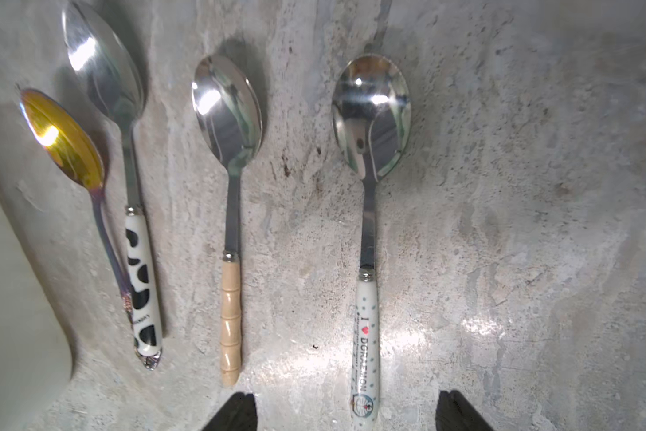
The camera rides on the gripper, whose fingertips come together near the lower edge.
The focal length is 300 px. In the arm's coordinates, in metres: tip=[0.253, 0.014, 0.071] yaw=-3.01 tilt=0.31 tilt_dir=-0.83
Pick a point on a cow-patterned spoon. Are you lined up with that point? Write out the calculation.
Cow-patterned spoon: pixel (142, 291)
Going straight down, the gripper lands at: (359, 315)
Offset right in the image: about -0.128 m
Offset up in the image: about 0.003 m
Image right, in the arm's axes = (cos(yaw), sin(yaw)) = (cos(-3.01), sin(-3.01)) = (-0.991, -0.131)
Image up, in the arm's axes = (-sin(yaw), cos(yaw)) = (0.131, -0.991)
Move = offset right * image right + offset up * image up = -0.128 * (-0.991, -0.131) + 0.003 * (0.131, -0.991) = (0.127, 0.014) m
New position = tip + move = (0.253, 0.014) + (0.127, 0.014) = (0.380, 0.028) m
Distance to move = sqrt(0.127^2 + 0.014^2) = 0.128 m
Lined up (within 0.02 m)? 0.128 >= 0.02, so no
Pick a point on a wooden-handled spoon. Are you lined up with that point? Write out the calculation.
Wooden-handled spoon: pixel (231, 315)
Going straight down, the gripper lands at: (359, 315)
Offset right in the image: about -0.072 m
Offset up in the image: about -0.007 m
Image right, in the arm's axes = (cos(yaw), sin(yaw)) = (cos(-3.01), sin(-3.01)) = (-0.991, -0.131)
Image up, in the arm's axes = (-sin(yaw), cos(yaw)) = (0.131, -0.991)
Move = offset right * image right + offset up * image up = -0.072 * (-0.991, -0.131) + (-0.007) * (0.131, -0.991) = (0.070, 0.016) m
New position = tip + move = (0.253, 0.014) + (0.070, 0.016) = (0.323, 0.030) m
Distance to move = sqrt(0.070^2 + 0.016^2) = 0.072 m
Lined up (within 0.02 m)? 0.072 >= 0.02, so no
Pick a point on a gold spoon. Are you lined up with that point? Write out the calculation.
Gold spoon: pixel (60, 140)
Going straight down, the gripper lands at: (359, 315)
Offset right in the image: about -0.162 m
Offset up in the image: about 0.083 m
Image right, in the arm's axes = (cos(yaw), sin(yaw)) = (cos(-3.01), sin(-3.01)) = (-0.991, -0.131)
Image up, in the arm's axes = (-sin(yaw), cos(yaw)) = (0.131, -0.991)
Move = offset right * image right + offset up * image up = -0.162 * (-0.991, -0.131) + 0.083 * (0.131, -0.991) = (0.171, -0.061) m
New position = tip + move = (0.253, 0.014) + (0.171, -0.061) = (0.424, -0.047) m
Distance to move = sqrt(0.171^2 + (-0.061)^2) = 0.182 m
Lined up (within 0.02 m)? 0.182 >= 0.02, so no
